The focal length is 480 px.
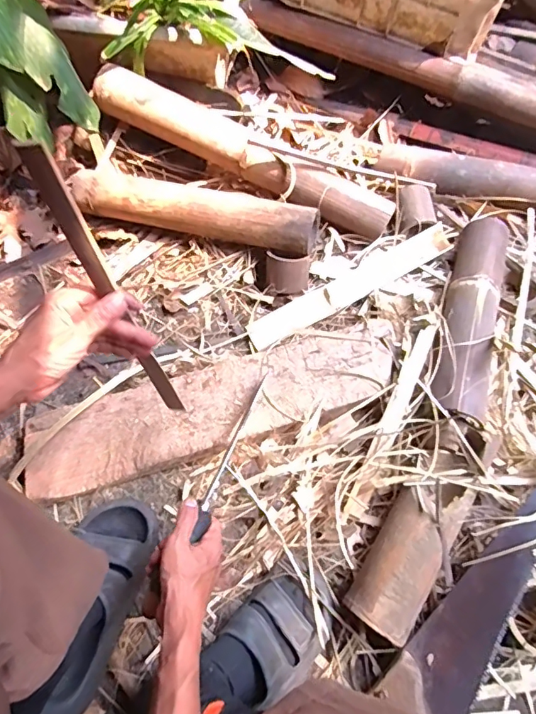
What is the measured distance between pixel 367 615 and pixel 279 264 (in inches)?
20.18

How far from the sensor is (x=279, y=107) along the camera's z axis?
1.02m

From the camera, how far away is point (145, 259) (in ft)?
2.83

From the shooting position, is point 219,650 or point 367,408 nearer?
point 219,650

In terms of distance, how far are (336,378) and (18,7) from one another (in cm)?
71.4

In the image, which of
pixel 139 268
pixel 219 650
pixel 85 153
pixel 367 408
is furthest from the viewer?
pixel 85 153

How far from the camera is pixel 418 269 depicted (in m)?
0.85

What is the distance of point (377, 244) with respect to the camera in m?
0.83

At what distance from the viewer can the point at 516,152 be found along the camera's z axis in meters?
0.92

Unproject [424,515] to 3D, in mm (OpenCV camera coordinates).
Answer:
(195, 197, 603)

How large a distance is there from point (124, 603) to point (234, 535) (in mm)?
161

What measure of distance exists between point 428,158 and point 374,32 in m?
0.28

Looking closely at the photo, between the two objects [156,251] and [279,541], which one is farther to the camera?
[156,251]

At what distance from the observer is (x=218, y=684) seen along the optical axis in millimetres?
505

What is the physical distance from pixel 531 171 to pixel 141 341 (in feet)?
2.48

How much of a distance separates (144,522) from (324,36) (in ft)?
3.12

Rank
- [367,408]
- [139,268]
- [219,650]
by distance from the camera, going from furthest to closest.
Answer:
[139,268]
[367,408]
[219,650]

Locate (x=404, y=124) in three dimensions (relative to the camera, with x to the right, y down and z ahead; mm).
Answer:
(272, -463, 962)

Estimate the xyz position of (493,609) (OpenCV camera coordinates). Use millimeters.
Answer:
(266, 298, 571)

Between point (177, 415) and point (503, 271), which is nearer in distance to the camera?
point (177, 415)

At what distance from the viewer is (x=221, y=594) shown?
645 millimetres

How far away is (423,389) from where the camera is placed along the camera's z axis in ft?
2.23

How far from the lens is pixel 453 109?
39.39 inches
